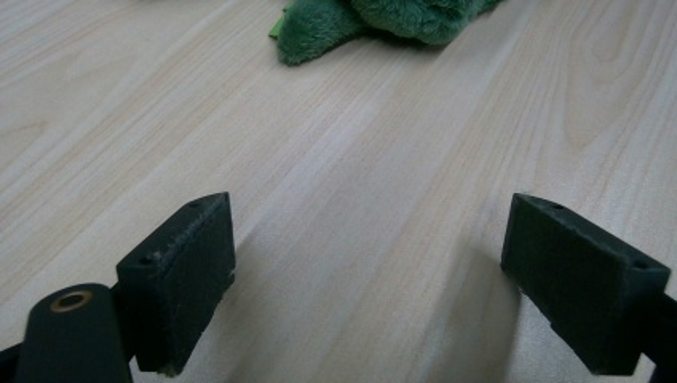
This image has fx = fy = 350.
The depth at the spot at pixel [433, 185] is 0.116 m.
Depth comparison of the spot at pixel [516, 319] and the spot at pixel [326, 42]: the farther is the spot at pixel [326, 42].
The straight-line distance between the spot at pixel [66, 50] and the spot at pixel [326, 42] is 0.112 m.
Measured in 3D, the distance from the spot at pixel [433, 185] to the spot at pixel [310, 229] is 0.043 m.
From the spot at pixel [219, 342] to the spot at pixel [117, 71] it is 0.118 m.
Depth comparison of the spot at pixel [219, 342] and the spot at pixel [66, 50]: the farther is the spot at pixel [66, 50].
